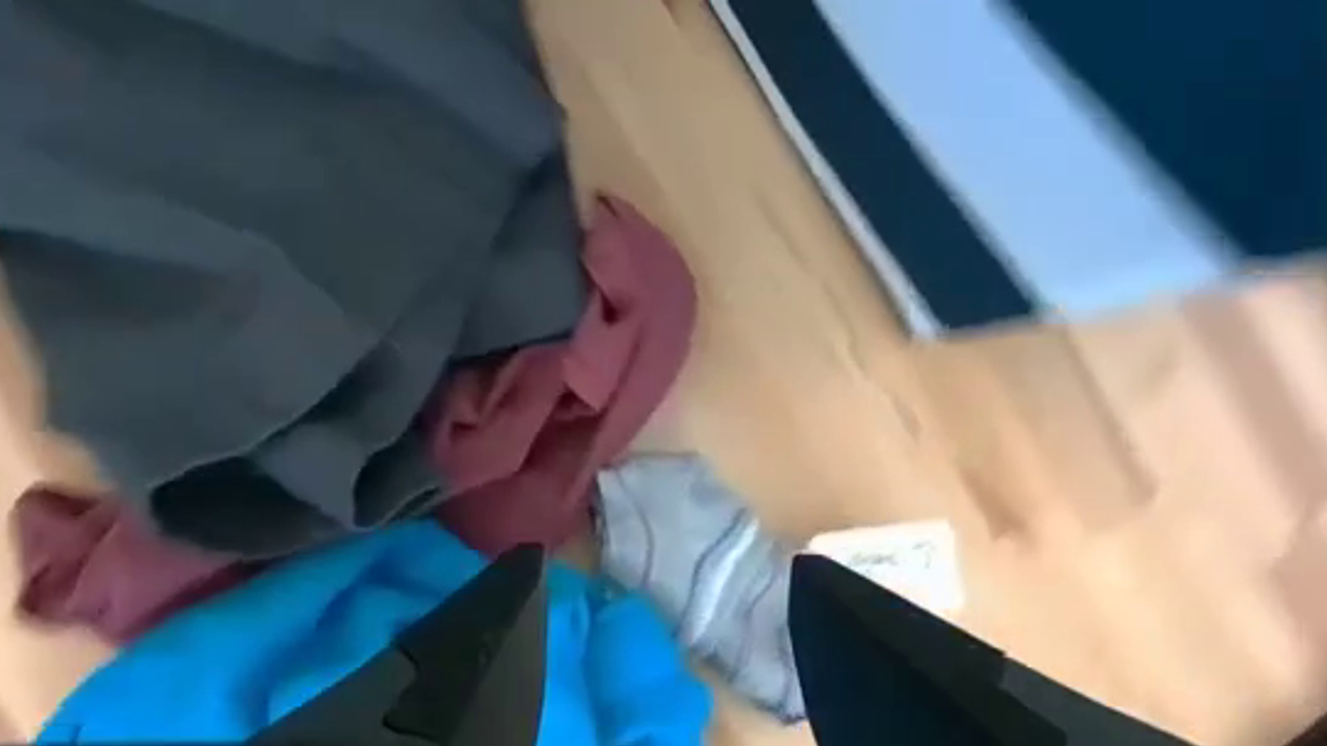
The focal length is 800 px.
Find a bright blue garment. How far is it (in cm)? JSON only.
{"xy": [256, 649], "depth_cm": 23.4}
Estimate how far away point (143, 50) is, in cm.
22.6
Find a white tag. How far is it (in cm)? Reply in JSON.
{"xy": [898, 553], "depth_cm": 29.3}
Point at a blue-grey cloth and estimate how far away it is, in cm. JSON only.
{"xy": [690, 550], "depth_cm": 27.8}
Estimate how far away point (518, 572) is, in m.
0.095
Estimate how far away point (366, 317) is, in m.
0.233
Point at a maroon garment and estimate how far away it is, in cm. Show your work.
Location: (543, 413)
Endpoints: (452, 527), (679, 256)
Apparent size = √((679 − 452)² + (527 − 256)²) = 354 px
Real size ≈ 12.8 cm
Depth = focal length × real size ÷ apparent size = 800 × 12.8 ÷ 354 = 28.9 cm
